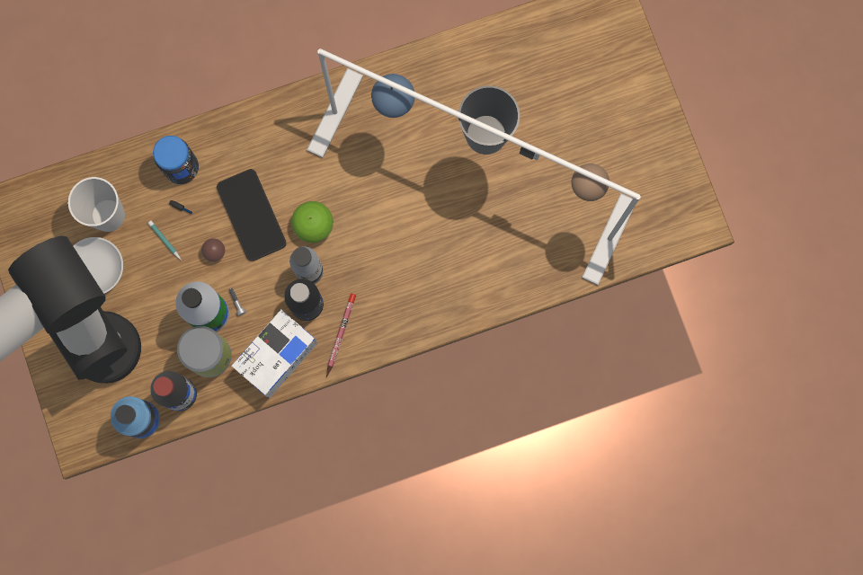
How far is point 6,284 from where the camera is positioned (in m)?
2.496

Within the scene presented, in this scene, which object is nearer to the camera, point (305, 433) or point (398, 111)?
point (398, 111)

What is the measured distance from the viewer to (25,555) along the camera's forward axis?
333.0 cm

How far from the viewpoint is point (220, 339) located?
2.375m

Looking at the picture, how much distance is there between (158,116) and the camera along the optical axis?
3482mm

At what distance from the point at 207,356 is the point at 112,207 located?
0.338 m

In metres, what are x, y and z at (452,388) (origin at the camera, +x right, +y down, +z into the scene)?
(0.048, 0.232, 3.387)

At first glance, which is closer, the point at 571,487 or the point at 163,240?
the point at 163,240

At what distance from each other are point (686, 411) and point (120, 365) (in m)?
1.454

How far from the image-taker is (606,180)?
85.17 inches

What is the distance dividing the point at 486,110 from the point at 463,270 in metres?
0.332

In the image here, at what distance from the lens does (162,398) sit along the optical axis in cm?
233.6

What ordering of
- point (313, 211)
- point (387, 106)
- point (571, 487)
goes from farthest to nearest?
1. point (571, 487)
2. point (313, 211)
3. point (387, 106)

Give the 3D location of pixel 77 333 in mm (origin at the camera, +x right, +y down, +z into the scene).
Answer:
(-511, 67, 2131)

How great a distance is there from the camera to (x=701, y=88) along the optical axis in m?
3.494

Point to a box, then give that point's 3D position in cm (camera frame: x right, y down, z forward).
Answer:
(275, 354), at (-25.4, 10.9, 240.8)

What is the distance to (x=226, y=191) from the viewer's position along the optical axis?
98.89 inches

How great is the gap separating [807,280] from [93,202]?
1724mm
